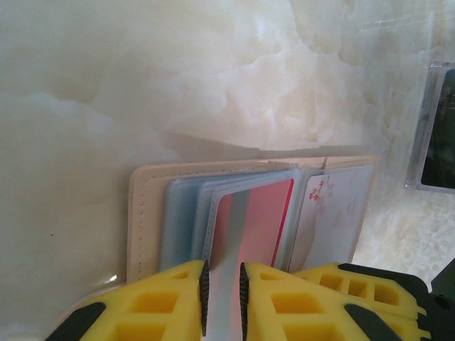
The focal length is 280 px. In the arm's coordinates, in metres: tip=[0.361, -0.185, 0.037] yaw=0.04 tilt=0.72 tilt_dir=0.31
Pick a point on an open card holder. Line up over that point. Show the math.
Open card holder: at (143, 214)
Where the gripper would land: (204, 259)
Offset right in the image: about -0.018 m
Offset up in the image: about 0.021 m
Image right, in the arm's axes = (cos(yaw), sin(yaw)) = (cos(0.04), sin(0.04)) = (0.999, 0.040)
Image up, in the arm's axes = (-sin(yaw), cos(yaw)) = (-0.040, 0.999)
Move = offset right * image right + offset up * image up = -0.018 * (0.999, 0.040) + 0.021 * (-0.040, 0.999) = (-0.019, 0.020) m
New position = tip + move = (0.361, -0.185) + (-0.019, 0.020) = (0.342, -0.165) m
Length of the move = sqrt((-0.019)^2 + 0.020^2) = 0.028 m
Lined up before the move (within 0.02 m)? 0.028 >= 0.02, so no
